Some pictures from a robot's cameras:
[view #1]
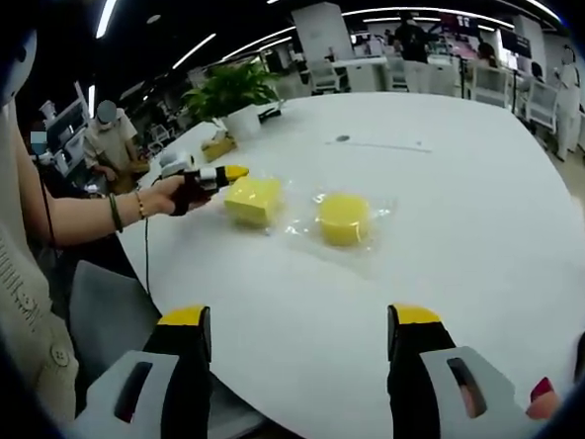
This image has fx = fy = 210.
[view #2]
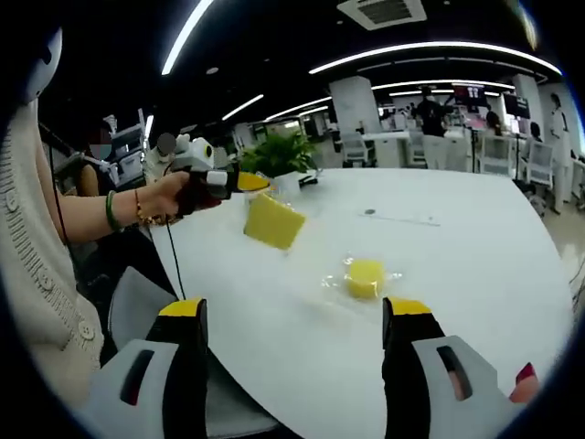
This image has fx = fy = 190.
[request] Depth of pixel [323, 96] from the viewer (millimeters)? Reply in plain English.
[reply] Somewhere near 5065 millimetres.
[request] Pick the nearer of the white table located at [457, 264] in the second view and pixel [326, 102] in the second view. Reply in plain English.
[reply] The white table located at [457, 264] in the second view is in front.
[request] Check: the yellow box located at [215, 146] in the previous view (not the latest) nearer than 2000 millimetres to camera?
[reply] Yes.
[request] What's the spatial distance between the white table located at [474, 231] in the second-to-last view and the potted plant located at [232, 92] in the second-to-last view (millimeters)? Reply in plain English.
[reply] 816 millimetres or so.
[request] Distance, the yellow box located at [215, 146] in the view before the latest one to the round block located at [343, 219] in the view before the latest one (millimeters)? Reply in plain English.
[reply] It's about 632 millimetres.
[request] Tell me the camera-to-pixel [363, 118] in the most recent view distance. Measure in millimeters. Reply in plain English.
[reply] Roughly 4979 millimetres from the viewpoint.
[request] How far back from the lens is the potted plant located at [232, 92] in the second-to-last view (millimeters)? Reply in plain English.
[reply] Approximately 649 millimetres.
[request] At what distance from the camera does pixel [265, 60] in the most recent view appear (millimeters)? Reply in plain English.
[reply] I'd estimate 2917 millimetres.
